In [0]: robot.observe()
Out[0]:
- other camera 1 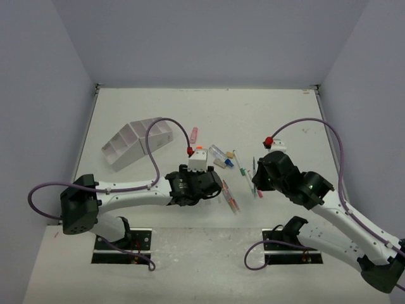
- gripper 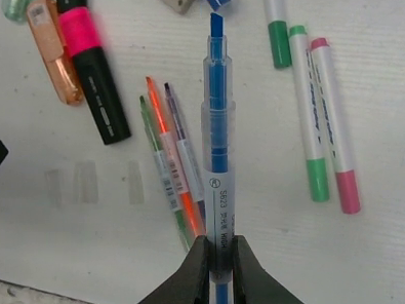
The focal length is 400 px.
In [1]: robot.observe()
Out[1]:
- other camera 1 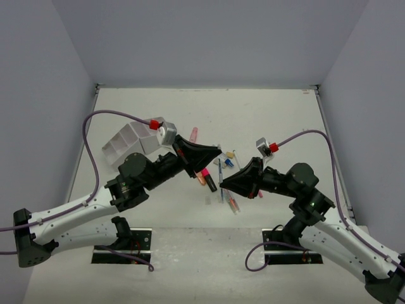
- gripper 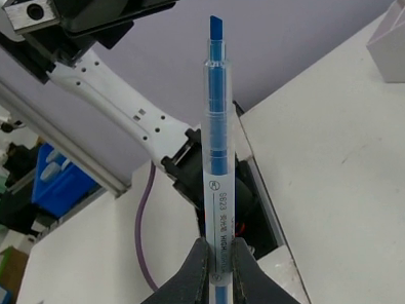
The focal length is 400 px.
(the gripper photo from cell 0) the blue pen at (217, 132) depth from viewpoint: 11.9 cm
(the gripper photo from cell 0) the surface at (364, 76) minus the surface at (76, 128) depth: -6.9 cm
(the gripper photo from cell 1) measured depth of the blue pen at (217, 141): 12.0 cm
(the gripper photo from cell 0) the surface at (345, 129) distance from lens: 27.8 cm
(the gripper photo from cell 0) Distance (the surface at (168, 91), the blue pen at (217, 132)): 20.0 cm
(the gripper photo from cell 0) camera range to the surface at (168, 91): 31.3 cm
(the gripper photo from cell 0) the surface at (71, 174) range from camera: 34.7 cm
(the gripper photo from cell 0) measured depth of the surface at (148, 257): 32.9 cm
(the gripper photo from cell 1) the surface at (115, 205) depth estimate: 85.5 cm
